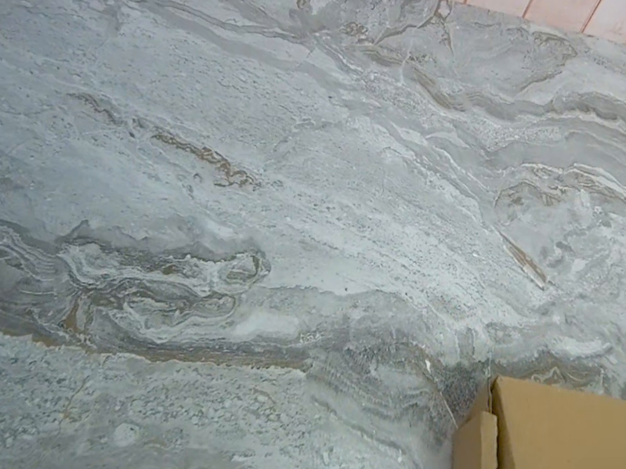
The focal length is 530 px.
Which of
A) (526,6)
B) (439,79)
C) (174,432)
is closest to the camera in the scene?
(174,432)

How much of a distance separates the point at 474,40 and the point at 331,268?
28.0cm

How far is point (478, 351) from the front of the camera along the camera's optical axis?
0.328 m

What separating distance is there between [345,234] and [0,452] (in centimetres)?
19.4

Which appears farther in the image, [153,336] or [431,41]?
[431,41]

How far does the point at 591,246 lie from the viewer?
1.261ft

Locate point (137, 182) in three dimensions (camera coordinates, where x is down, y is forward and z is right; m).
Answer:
(-0.029, 0.357, -0.098)

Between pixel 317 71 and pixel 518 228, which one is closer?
pixel 518 228

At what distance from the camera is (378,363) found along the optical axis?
0.317 meters

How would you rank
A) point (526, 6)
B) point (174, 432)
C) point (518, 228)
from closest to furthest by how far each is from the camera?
point (174, 432) → point (518, 228) → point (526, 6)

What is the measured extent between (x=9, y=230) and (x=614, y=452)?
1.098ft

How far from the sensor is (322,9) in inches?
18.40

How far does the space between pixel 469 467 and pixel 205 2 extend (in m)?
0.369

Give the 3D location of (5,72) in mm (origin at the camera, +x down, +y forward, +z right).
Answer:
(-93, 384, -177)

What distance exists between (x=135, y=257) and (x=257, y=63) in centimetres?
16.9

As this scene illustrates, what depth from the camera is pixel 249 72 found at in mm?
416

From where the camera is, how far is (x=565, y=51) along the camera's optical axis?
50.8cm

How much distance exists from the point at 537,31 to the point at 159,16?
0.353 m

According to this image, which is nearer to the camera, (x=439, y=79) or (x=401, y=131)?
(x=401, y=131)

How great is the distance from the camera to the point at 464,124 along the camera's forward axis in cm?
42.8

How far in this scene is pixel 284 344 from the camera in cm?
31.7

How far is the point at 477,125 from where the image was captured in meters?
0.430

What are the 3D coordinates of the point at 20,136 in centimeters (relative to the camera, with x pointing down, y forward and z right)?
(-5.3, 36.3, -15.9)
